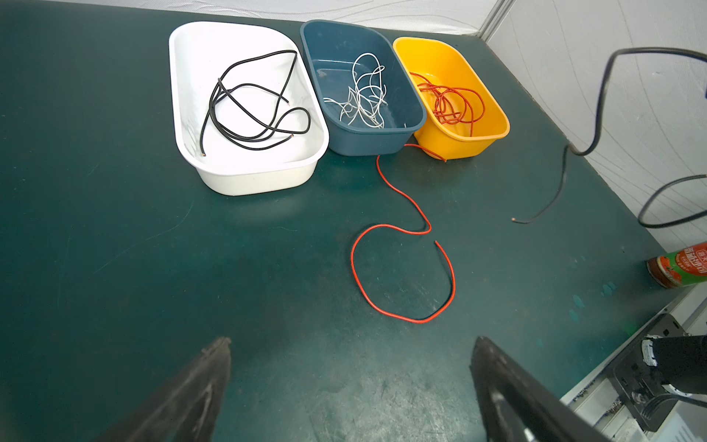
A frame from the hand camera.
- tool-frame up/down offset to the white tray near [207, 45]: 13.0 cm up
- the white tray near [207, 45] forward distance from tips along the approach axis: 35.9 cm
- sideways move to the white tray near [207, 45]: 19.7 cm left
